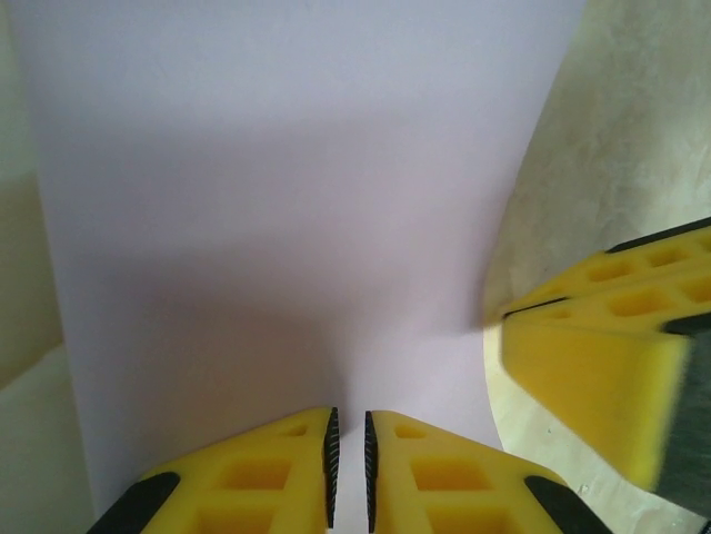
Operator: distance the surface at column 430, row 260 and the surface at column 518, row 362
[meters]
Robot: ~0.033 m.
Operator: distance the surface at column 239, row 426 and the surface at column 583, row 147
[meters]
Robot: ~0.133 m.
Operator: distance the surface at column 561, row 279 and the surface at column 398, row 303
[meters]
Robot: ~0.047 m.
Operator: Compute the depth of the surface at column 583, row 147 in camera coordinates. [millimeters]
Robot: ~140 mm.
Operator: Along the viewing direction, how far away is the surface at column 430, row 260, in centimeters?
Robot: ~10.5 cm.
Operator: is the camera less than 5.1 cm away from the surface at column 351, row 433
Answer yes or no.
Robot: No.
